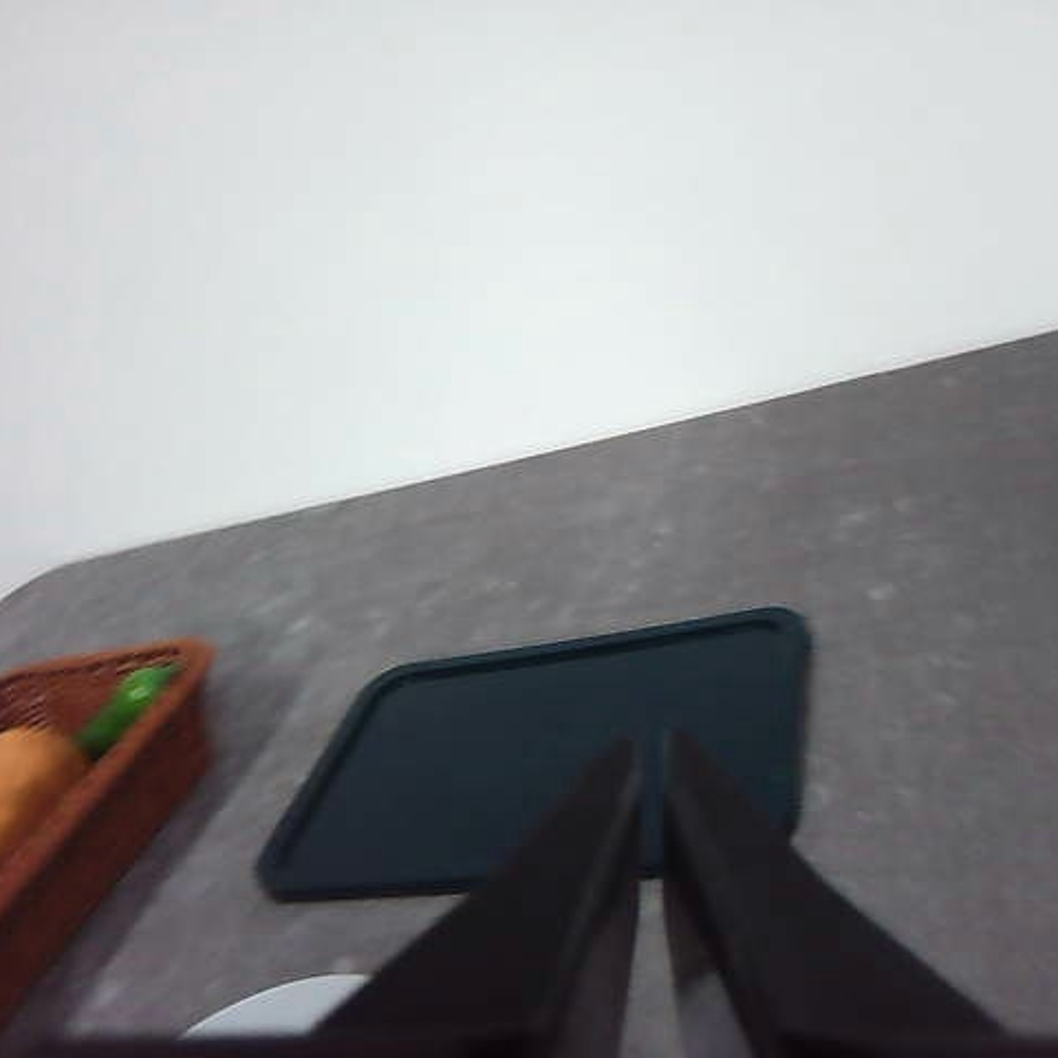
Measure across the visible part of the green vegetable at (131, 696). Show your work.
Physical span ≈ 6.3 cm
Edges: (85, 750), (159, 665)
Span in pixels = √((159 - 85)² + (750 - 665)²) = 113 px
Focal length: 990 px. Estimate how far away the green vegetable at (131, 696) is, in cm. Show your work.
Depth = focal length × physical span / span in pixels = 990 × 6.3 / 113 = 55.2 cm
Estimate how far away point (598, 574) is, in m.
0.628
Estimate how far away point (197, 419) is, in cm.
85.4
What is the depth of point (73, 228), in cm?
77.9
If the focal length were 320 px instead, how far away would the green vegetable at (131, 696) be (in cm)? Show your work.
Depth = focal length × physical span / span in pixels = 320 × 6.3 / 113 = 17.8 cm
